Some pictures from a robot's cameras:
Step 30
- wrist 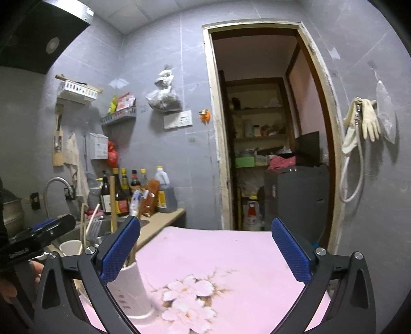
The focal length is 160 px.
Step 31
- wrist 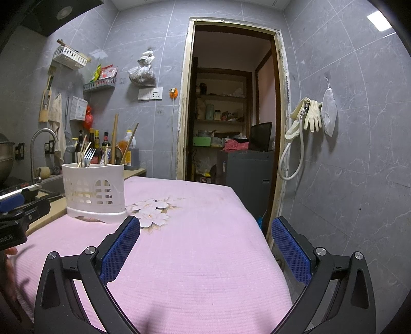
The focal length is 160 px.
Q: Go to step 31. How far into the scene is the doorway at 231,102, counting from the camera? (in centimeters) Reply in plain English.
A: Measured from the camera, the doorway at 231,102 is 218.8 cm away.
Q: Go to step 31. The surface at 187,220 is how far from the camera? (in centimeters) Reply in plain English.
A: The surface at 187,220 appears at a camera distance of 35.7 cm.
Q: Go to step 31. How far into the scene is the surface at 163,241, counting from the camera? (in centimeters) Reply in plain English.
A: Relative to the camera, the surface at 163,241 sits at a depth of 26.6 cm.
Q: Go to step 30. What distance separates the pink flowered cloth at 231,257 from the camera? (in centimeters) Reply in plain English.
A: The pink flowered cloth at 231,257 has a depth from the camera of 36.9 cm.
